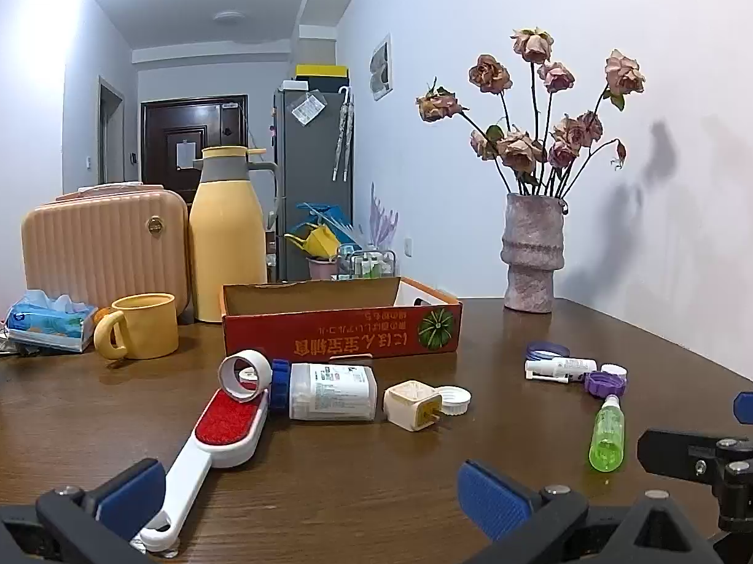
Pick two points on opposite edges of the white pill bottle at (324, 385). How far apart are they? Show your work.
Real span ≈ 5.8 cm
Edge pixels: (322, 420), (326, 364)
Apparent span = √((326 − 322)² + (420 − 364)²) = 56 px
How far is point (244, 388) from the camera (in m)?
0.442
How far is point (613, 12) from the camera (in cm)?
63.6
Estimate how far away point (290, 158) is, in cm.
314.5
